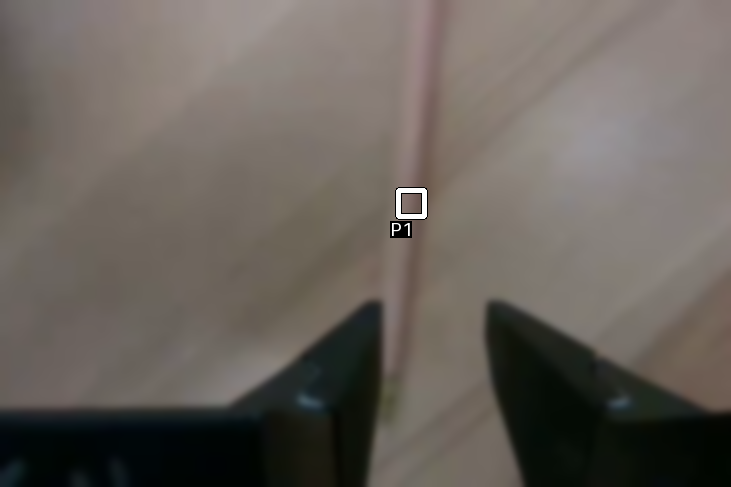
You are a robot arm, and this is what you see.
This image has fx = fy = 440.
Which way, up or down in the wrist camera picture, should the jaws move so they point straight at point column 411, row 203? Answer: up
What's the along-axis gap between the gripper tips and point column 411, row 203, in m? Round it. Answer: 0.04 m
